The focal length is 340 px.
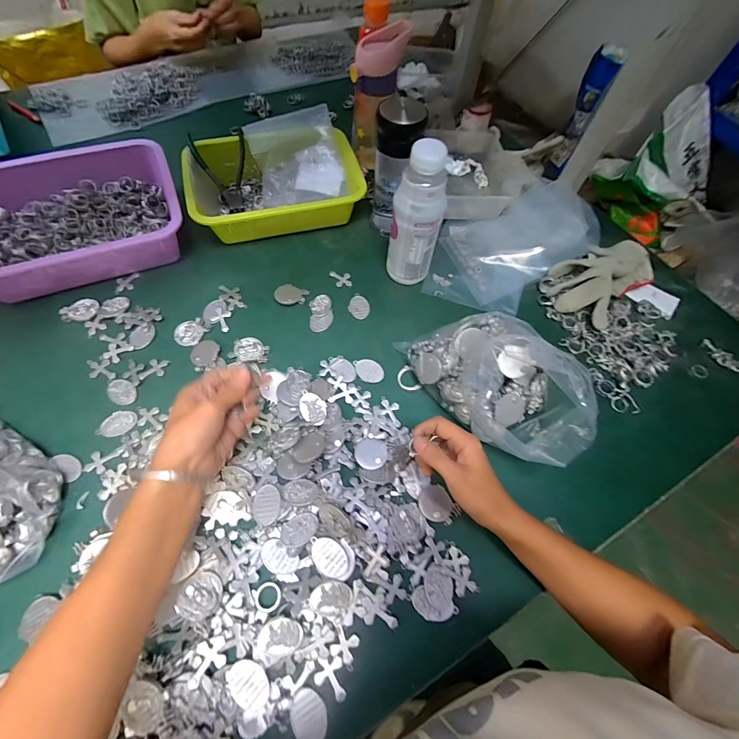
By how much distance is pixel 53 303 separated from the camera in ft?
1.62

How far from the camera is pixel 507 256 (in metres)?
0.55

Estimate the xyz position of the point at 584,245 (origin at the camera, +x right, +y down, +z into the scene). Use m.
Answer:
(0.352, -0.202, 0.561)

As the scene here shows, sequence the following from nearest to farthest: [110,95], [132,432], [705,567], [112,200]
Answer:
1. [132,432]
2. [112,200]
3. [110,95]
4. [705,567]

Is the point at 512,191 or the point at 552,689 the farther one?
the point at 512,191

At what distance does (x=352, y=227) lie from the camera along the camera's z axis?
1.932 ft

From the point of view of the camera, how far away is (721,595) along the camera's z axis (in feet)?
3.31

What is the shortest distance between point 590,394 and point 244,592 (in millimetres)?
409

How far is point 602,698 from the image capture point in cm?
21.1

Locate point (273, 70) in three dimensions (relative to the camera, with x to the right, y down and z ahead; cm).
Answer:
(-21.9, -68.6, 78.6)

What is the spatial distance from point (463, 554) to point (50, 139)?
0.97 metres

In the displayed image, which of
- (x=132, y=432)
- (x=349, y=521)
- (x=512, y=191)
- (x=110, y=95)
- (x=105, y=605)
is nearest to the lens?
(x=105, y=605)

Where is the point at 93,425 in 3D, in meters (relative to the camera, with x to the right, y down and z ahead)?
(-0.337, 0.069, 0.418)

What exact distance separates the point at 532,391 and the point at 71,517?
1.794ft

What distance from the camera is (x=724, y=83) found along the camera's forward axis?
1169 millimetres

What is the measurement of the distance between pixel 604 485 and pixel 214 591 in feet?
1.52

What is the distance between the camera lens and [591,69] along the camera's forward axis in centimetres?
150.6

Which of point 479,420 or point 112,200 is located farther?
point 112,200

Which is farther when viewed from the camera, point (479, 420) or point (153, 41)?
point (153, 41)

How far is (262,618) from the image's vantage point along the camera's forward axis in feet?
1.10

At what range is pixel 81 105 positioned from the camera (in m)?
0.69

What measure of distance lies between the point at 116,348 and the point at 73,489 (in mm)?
183

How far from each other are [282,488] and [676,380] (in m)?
0.55
